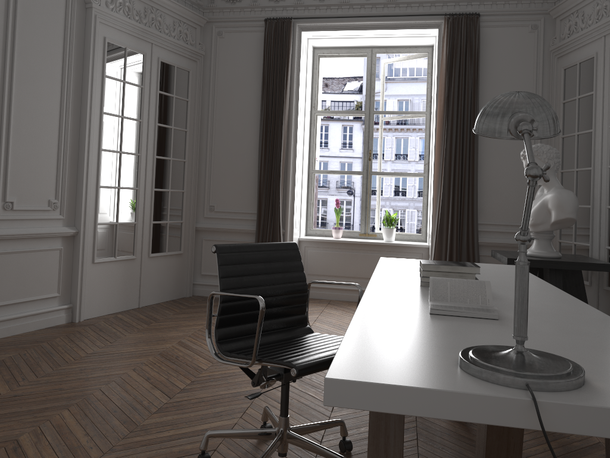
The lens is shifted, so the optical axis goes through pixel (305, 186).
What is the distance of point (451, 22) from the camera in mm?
5450

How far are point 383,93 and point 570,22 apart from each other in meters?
2.41

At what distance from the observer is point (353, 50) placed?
6.42 meters

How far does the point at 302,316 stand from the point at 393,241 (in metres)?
3.70

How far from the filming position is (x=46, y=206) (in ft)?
14.1

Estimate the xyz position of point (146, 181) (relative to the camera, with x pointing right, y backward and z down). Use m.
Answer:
(-1.57, -5.24, -0.05)

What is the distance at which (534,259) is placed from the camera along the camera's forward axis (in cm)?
399

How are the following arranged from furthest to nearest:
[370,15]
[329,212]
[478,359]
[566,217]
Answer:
[329,212], [370,15], [566,217], [478,359]

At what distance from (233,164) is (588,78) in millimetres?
3640

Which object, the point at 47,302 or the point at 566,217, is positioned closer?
the point at 566,217

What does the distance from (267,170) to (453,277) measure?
361cm

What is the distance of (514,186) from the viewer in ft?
17.7

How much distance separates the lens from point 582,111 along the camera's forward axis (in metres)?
4.76

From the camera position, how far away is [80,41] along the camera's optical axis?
15.0 feet

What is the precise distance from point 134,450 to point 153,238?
3.22 meters

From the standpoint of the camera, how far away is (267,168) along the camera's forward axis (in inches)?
228

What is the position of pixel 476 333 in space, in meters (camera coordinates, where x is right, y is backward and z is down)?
(0.51, -1.56, 0.44)

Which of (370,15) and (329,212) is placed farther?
(329,212)

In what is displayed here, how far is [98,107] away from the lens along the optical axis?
4694 mm

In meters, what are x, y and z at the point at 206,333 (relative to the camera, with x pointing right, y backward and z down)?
(-0.40, -2.14, 0.60)

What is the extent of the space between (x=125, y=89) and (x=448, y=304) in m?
4.06

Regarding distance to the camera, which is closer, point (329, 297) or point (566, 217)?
point (566, 217)

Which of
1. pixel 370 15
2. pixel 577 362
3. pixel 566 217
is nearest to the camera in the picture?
pixel 577 362
